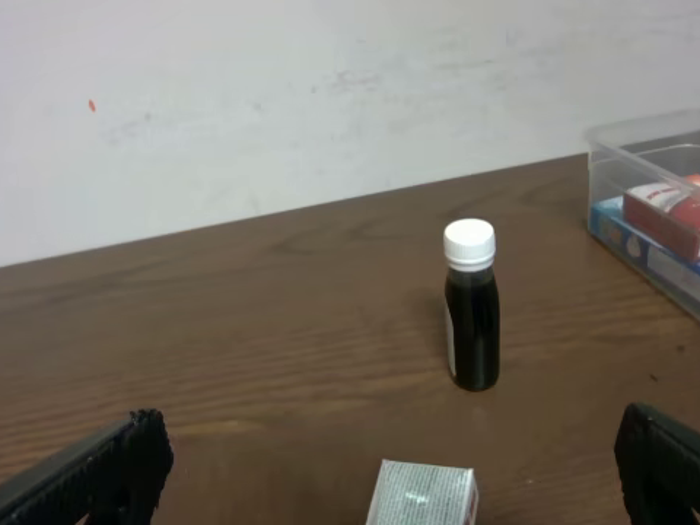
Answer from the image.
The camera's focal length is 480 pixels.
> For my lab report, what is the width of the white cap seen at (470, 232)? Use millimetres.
~30 mm
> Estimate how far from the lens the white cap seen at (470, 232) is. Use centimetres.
~27.8 cm
